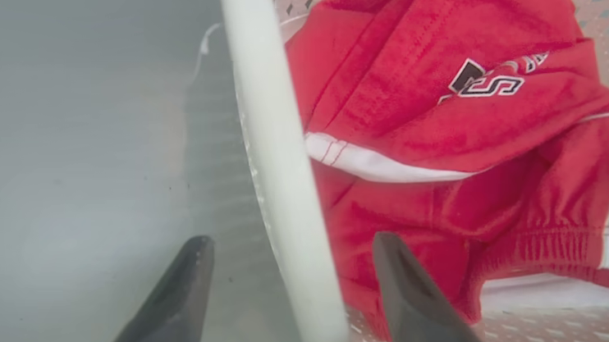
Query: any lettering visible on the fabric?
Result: Yes, there are some printed letters on it near the upper right.
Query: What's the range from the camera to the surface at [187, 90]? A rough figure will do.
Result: About 23 centimetres.
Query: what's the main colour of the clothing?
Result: It's mainly red.
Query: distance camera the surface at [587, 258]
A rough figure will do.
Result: 16 centimetres.
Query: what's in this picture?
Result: A close-up from above of a crumpled piece of clothing beside a pale curved rim, with two dark gripper fingers at the bottom edge.
